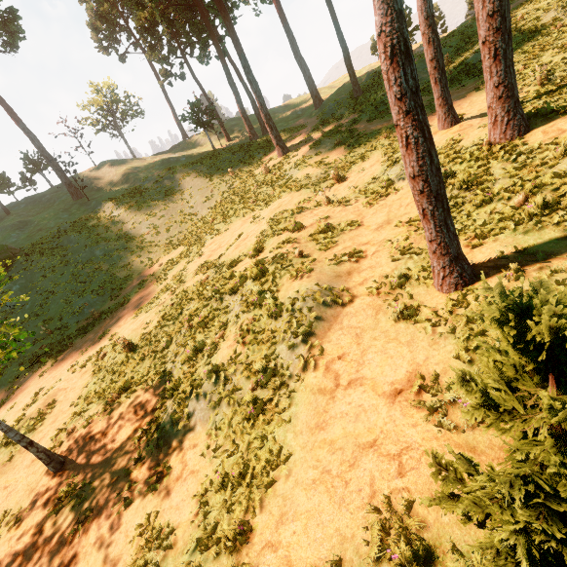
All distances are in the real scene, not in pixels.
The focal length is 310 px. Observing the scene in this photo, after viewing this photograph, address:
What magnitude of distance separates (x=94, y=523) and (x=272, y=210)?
570 inches

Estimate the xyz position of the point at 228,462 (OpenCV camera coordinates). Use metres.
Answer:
(-1.18, 3.84, 6.79)

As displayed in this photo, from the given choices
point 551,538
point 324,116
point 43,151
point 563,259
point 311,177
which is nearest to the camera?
point 551,538

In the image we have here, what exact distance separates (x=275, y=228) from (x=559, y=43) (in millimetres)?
16813

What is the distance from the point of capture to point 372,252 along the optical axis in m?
9.79

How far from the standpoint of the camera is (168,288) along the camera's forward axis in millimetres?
17317

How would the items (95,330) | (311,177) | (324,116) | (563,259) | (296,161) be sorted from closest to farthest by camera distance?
(563,259) → (311,177) → (95,330) → (296,161) → (324,116)

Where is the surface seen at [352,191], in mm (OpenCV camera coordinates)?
(3305, -4437, 14866)

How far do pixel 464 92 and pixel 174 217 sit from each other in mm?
23357

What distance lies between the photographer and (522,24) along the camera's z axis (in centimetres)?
1861

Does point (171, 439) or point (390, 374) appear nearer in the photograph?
point (390, 374)

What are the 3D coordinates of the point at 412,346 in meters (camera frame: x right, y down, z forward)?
(2.61, 1.26, 6.26)

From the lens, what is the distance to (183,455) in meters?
7.89

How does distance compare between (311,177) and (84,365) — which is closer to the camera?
(84,365)

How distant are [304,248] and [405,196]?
4.43m

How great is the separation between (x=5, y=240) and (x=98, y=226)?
11.4 meters

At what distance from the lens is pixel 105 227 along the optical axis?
2928 cm

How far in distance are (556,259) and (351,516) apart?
604cm

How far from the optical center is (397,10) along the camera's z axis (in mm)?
4724

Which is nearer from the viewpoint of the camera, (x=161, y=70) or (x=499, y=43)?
(x=499, y=43)

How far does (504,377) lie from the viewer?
8.36 ft

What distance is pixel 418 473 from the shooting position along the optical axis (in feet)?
14.9

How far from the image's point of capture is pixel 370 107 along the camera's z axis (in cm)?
2306
